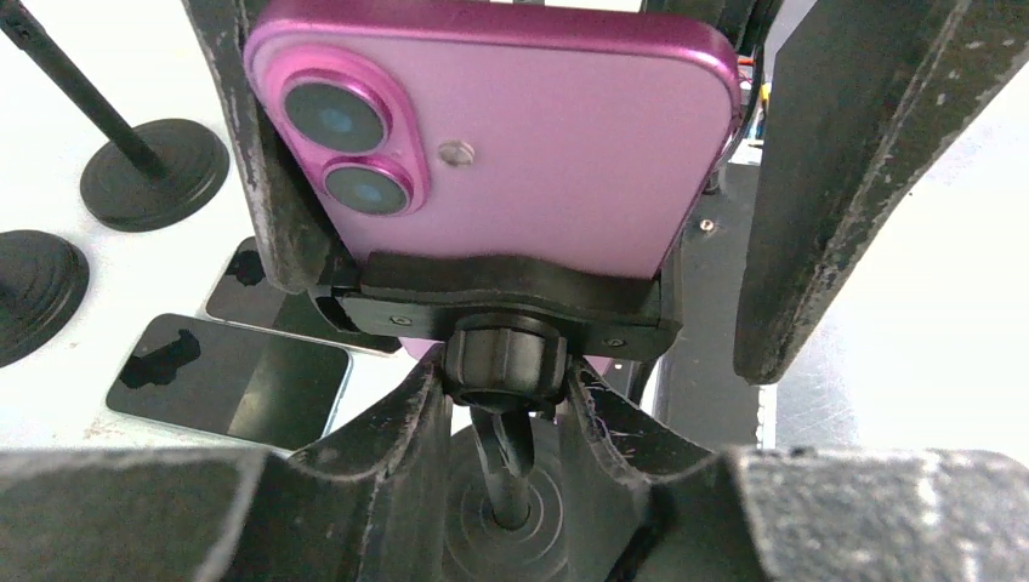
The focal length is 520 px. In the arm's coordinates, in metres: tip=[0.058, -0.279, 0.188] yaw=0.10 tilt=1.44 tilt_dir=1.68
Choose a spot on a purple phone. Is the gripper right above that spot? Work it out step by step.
Purple phone: pixel (501, 127)
Where the gripper would land: (509, 354)
Offset right in the picture ≈ 0.002 m
Offset up in the picture ≈ -0.003 m
Picture right, in the arm's axes = (cos(yaw), sin(yaw)) = (cos(0.10), sin(0.10)) = (0.995, 0.100)
Picture up, in the arm's axes = (-sin(yaw), cos(yaw)) = (-0.100, 0.995)
Move = offset right × picture right + offset up × picture up = 0.002 × (0.995, 0.100) + (-0.003) × (-0.100, 0.995) = (0.002, -0.003) m
Target = tip + move = (0.058, -0.279) + (0.002, -0.003) = (0.060, -0.282) m
Length of the move = √(0.002² + (-0.003)²) = 0.004 m
Lined up (within 0.02 m)? 0.004 < 0.02, so yes
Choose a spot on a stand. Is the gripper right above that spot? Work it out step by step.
Stand: pixel (155, 172)
Where the gripper would land: (509, 354)
Offset right in the picture ≈ -0.293 m
Offset up in the picture ≈ 0.235 m
Picture right, in the arm's axes = (cos(yaw), sin(yaw)) = (cos(0.10), sin(0.10)) = (0.995, 0.100)
Picture up, in the arm's axes = (-sin(yaw), cos(yaw)) = (-0.100, 0.995)
Move = offset right × picture right + offset up × picture up = -0.293 × (0.995, 0.100) + 0.235 × (-0.100, 0.995) = (-0.315, 0.205) m
Target = tip + move = (0.058, -0.279) + (-0.315, 0.205) = (-0.257, -0.074) m
Length of the move = √((-0.315)² + 0.205²) = 0.376 m
Lined up (within 0.02 m)? 0.376 ≥ 0.02, so no
